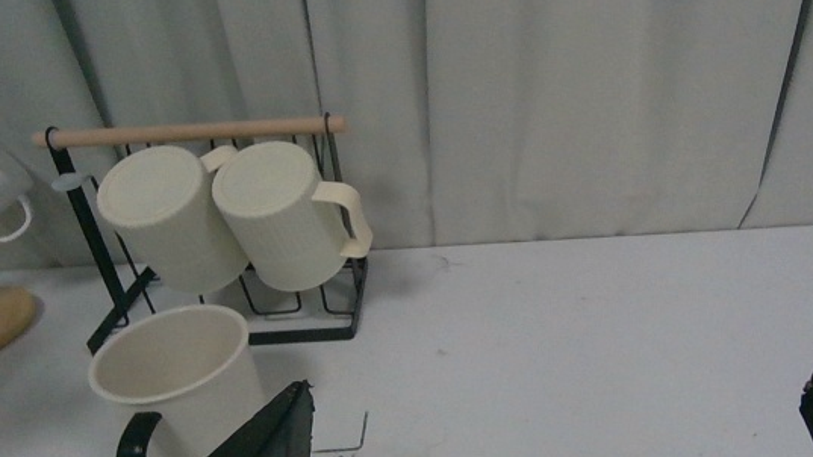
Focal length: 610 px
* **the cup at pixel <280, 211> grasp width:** 83mm
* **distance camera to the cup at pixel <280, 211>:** 414mm
